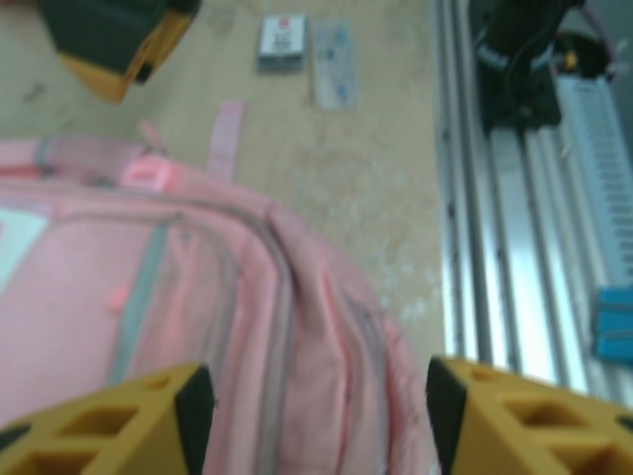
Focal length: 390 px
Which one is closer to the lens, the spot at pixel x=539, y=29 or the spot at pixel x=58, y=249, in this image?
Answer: The spot at pixel x=58, y=249.
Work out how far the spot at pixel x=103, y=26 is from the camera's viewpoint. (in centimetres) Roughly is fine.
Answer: 20cm.
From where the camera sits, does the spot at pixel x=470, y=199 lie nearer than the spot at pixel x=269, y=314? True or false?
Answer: False.
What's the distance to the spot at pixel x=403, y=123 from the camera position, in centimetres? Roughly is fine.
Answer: 37cm.
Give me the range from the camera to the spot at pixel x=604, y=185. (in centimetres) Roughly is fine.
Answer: 32cm.
